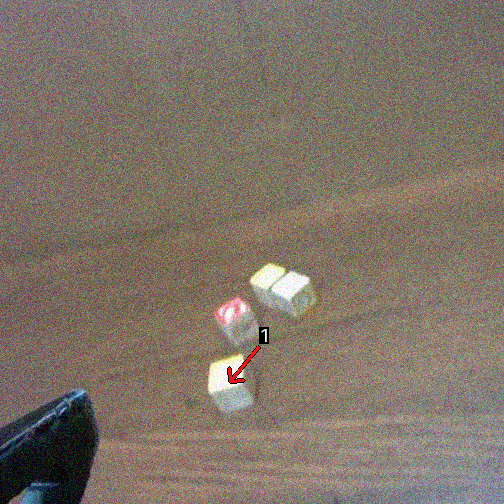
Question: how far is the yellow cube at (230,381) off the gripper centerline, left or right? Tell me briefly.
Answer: Roughly 6.8 centimetres left for the yellow cube at (230,381).

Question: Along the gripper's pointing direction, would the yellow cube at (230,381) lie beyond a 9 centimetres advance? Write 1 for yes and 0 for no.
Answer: 1

